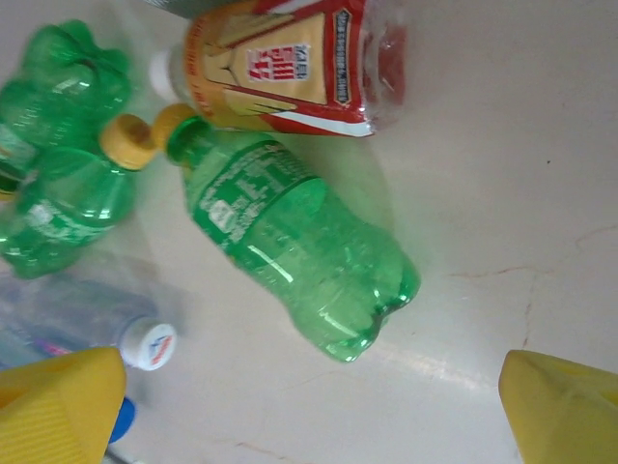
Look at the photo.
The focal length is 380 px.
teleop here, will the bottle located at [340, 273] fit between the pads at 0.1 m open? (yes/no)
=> yes
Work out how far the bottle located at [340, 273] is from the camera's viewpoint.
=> 0.16 m
